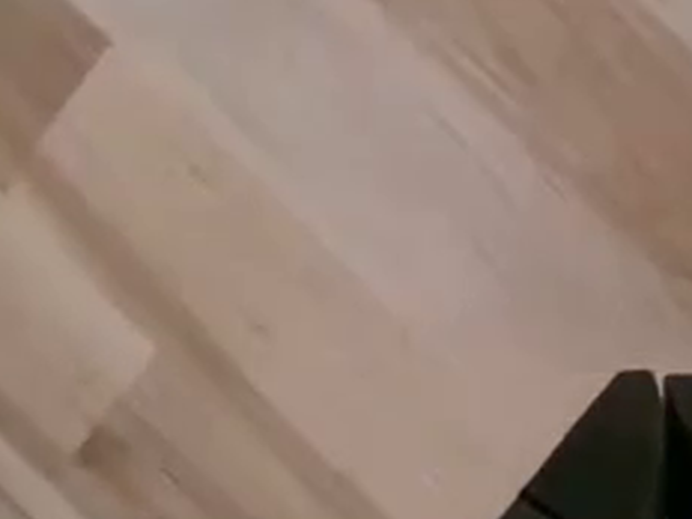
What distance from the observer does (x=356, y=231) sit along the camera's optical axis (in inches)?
8.00

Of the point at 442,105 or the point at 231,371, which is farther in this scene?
the point at 231,371

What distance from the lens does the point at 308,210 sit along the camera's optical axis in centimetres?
20.7

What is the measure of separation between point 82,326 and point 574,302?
111mm

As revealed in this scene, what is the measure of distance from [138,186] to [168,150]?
0.42 inches

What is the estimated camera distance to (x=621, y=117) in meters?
0.178

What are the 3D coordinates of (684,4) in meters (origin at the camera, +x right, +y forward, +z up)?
(0.063, 0.170, 0.048)

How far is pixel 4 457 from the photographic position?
0.809 feet

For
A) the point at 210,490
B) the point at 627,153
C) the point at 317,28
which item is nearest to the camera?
the point at 627,153

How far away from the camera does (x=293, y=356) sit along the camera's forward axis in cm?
21.3

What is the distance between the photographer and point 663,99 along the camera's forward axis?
0.174 meters

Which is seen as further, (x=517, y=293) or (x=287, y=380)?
(x=287, y=380)

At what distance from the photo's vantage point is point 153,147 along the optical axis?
0.721ft

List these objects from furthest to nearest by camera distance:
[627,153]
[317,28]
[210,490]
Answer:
[210,490]
[317,28]
[627,153]

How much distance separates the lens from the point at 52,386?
0.238 m

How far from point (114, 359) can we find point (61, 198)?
0.122ft

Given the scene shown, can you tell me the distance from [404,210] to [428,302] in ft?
0.064

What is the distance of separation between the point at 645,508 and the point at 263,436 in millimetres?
156

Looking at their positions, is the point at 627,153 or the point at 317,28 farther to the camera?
the point at 317,28

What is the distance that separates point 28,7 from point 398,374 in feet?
0.370

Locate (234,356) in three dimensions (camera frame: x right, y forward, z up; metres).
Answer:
(-0.022, 0.219, -0.021)

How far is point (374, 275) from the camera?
20.3 cm

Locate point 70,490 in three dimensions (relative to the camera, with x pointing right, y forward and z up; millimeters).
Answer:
(-60, 240, -52)
